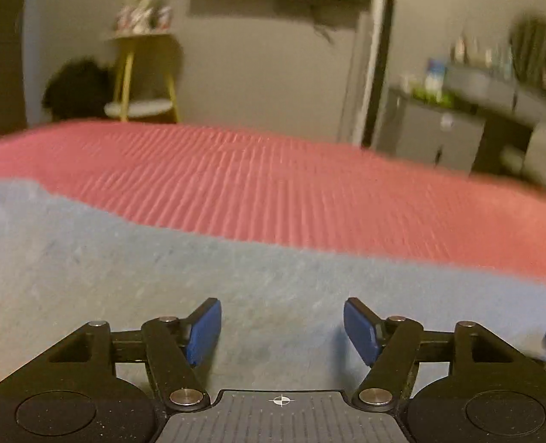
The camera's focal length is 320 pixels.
**Question:** How far away from the viewer does the spot at <480, 331> sit (m)?
**Answer:** 0.080 metres.

**Question:** In this picture, how far from the camera is the spot at <395, 221> (m)?
**Answer:** 0.313 metres.

**Question:** Where along the depth axis is the spot at <98, 162>, counting from the camera (m)?
**Answer:** 0.355 metres.

**Question:** In terms of distance to the camera, which is greater: the spot at <131, 149> or the spot at <365, 90>?
**Answer:** The spot at <365, 90>.

**Question:** Check if the spot at <360, 172> is closer to camera than the spot at <364, 54>.
**Answer:** Yes.

**Question:** What is the direct line distance between the spot at <98, 162> and the spot at <131, 149> (m)?
**Answer:** 0.060 metres.

